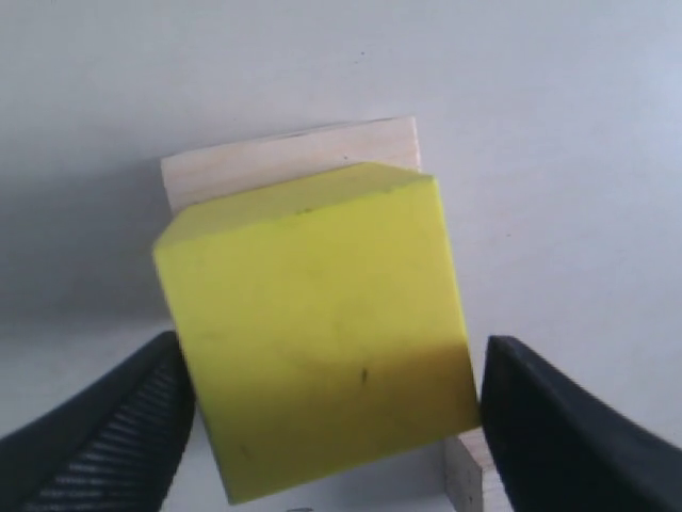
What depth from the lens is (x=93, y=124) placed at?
22.0 cm

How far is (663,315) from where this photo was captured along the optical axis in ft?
0.957

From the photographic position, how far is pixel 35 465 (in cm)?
6.6

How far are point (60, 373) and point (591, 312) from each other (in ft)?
0.870

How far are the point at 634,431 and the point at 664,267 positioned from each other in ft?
0.797

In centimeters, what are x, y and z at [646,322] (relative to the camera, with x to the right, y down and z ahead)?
(16.8, 5.0, 29.1)

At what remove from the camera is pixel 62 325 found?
234 millimetres

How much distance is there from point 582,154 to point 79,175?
0.770 ft

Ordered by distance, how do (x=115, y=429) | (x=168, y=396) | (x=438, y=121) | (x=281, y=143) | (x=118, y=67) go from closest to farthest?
1. (x=115, y=429)
2. (x=168, y=396)
3. (x=281, y=143)
4. (x=118, y=67)
5. (x=438, y=121)

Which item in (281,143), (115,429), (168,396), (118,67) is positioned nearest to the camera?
(115,429)

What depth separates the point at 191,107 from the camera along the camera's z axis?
0.226m

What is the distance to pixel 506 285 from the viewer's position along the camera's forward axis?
0.270m

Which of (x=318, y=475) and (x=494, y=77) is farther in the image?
(x=494, y=77)

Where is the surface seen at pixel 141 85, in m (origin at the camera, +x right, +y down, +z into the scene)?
(-0.083, -0.061, 0.221)

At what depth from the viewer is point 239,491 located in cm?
11.2

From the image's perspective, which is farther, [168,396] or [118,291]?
[118,291]

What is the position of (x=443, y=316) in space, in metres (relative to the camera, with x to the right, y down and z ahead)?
(0.023, 0.018, 0.114)

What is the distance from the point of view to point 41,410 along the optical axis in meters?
0.240

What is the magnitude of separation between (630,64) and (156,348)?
0.258 metres

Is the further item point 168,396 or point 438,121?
point 438,121

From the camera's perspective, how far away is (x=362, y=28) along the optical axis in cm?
23.2

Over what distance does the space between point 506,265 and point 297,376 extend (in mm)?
185

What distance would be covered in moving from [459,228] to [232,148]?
0.458 feet
